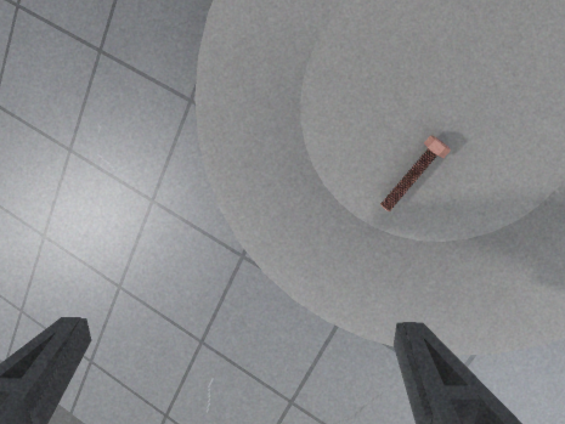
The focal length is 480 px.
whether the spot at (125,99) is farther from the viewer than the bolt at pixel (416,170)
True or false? True
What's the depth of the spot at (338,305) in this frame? 15.2 cm
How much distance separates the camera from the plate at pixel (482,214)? 14.1 cm
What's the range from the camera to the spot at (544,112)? 13.1 cm
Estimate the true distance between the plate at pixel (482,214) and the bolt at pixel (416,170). 2.4 cm
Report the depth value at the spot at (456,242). 14.5 cm
